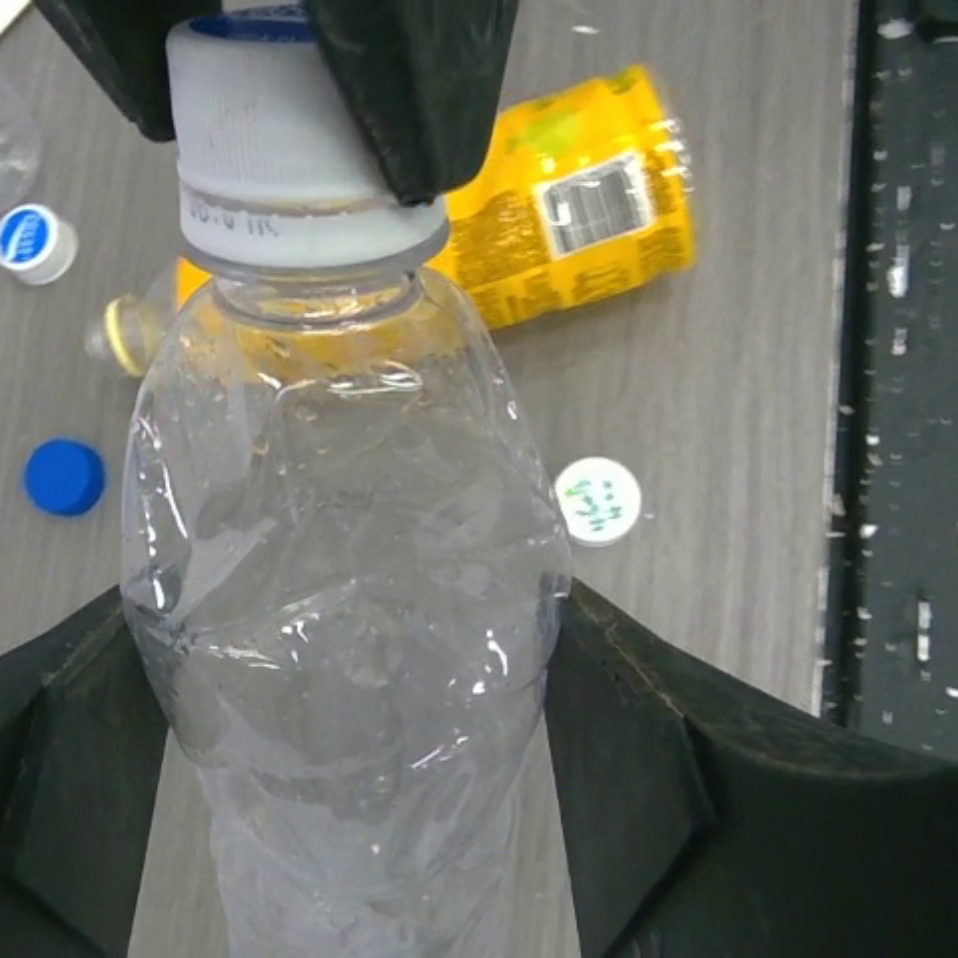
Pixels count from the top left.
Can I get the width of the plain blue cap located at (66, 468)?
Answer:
1.2 inches
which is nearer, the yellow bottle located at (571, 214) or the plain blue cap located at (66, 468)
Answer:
The yellow bottle
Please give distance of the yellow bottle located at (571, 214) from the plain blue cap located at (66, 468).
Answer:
8.3 inches
